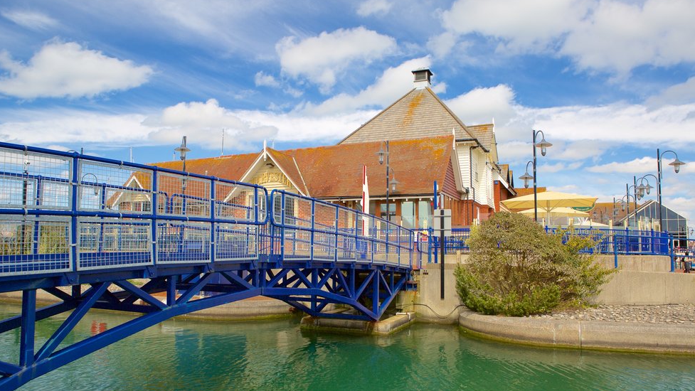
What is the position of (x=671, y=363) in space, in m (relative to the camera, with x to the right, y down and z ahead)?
(8.25, 4.29, 13.62)

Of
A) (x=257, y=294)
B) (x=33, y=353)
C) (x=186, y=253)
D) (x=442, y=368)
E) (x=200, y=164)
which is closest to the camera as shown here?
(x=33, y=353)

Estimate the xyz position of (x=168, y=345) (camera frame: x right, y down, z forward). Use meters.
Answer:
(-5.44, 4.56, 16.29)

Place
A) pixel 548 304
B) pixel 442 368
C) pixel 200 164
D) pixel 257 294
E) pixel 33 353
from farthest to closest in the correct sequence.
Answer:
pixel 200 164 > pixel 548 304 > pixel 442 368 > pixel 257 294 > pixel 33 353

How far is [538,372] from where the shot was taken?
13.2 m

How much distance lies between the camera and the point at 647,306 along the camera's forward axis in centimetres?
1740

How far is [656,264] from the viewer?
19.8 metres

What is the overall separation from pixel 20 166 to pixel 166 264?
2.53m

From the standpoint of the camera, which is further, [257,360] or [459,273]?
[459,273]

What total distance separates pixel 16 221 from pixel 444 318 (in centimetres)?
1523

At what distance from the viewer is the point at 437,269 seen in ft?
64.1

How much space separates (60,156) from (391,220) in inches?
872

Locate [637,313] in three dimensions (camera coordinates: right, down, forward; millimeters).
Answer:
(8984, 3644, 16528)

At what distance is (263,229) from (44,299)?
54.7 feet

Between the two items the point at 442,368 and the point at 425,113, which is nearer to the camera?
the point at 442,368

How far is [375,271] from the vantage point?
56.4 ft

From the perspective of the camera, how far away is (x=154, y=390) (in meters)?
11.7

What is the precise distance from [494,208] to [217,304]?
33205mm

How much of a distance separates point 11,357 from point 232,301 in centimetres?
838

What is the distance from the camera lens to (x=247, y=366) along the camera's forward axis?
45.9 feet

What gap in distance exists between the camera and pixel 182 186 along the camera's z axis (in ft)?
33.9

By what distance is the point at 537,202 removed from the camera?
24.5 meters

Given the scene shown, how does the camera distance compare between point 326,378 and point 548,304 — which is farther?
point 548,304
